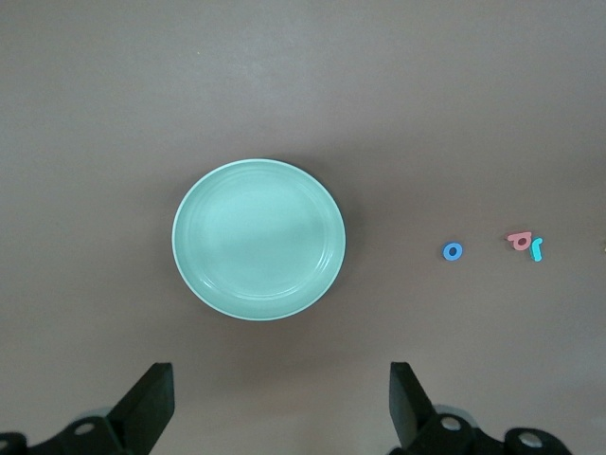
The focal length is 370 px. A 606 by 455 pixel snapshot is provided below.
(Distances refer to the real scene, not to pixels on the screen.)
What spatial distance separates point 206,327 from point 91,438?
1.281 feet

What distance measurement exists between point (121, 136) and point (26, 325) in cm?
27.3

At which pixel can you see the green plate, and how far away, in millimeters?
(258,240), 441 millimeters

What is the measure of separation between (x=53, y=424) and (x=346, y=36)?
2.048 ft

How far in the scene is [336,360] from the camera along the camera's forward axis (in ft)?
1.673

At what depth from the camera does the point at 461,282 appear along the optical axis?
488 millimetres

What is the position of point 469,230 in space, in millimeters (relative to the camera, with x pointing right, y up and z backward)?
(208, 1, -465)

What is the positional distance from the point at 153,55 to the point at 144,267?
0.239 m

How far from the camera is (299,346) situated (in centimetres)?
49.8

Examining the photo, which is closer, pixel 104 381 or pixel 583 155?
pixel 583 155

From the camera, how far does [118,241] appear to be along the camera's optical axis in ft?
1.414

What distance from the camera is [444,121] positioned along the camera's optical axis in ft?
1.377

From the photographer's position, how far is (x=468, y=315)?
19.90 inches

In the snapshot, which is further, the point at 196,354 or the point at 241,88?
the point at 196,354

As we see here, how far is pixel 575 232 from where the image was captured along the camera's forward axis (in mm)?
480

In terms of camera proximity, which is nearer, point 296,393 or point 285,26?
point 285,26

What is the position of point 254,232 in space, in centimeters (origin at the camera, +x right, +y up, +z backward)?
(-6.2, -0.1, -43.8)

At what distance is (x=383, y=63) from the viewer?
15.55 inches
